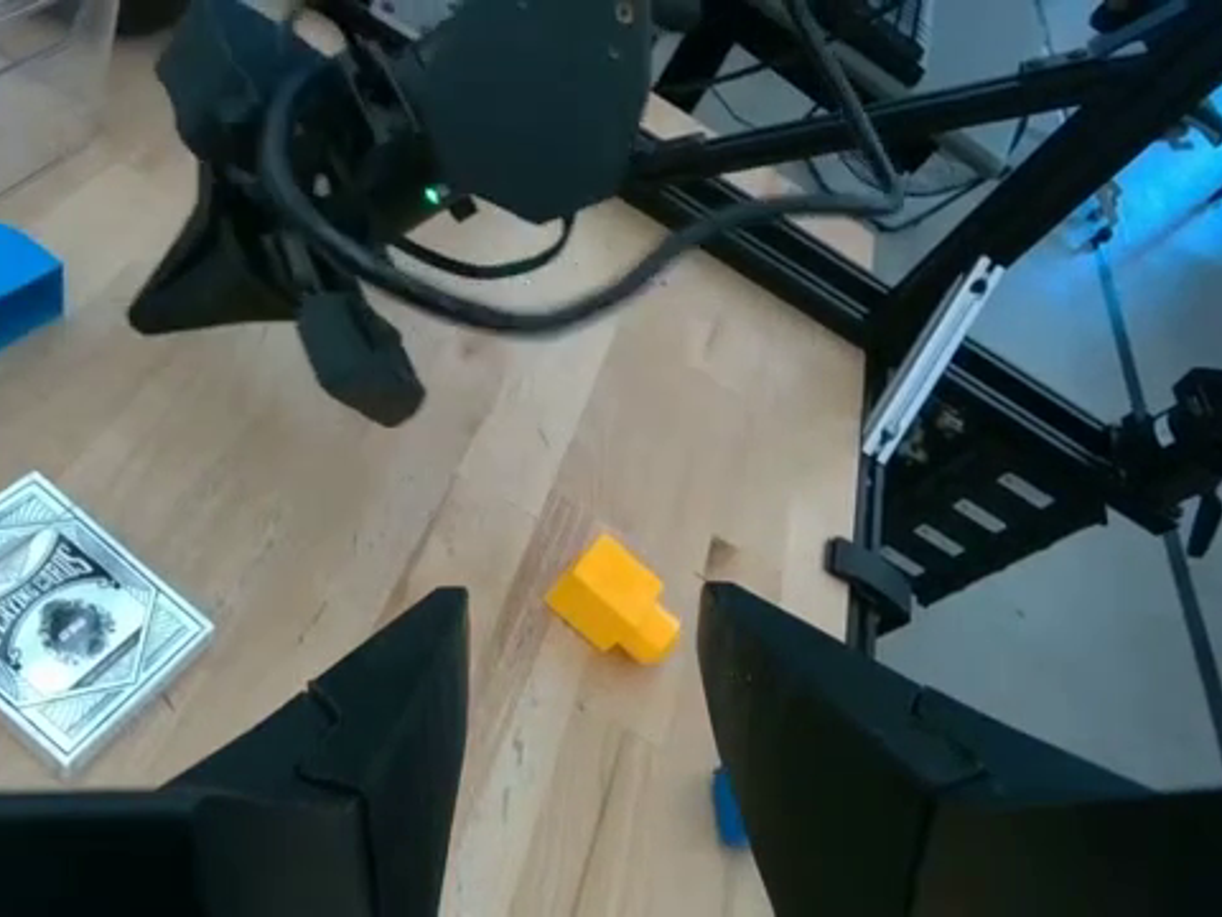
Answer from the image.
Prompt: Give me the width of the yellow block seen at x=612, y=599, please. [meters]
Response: approximately 0.060 meters

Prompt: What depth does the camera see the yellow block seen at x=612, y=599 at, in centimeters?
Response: approximately 36.4 centimeters

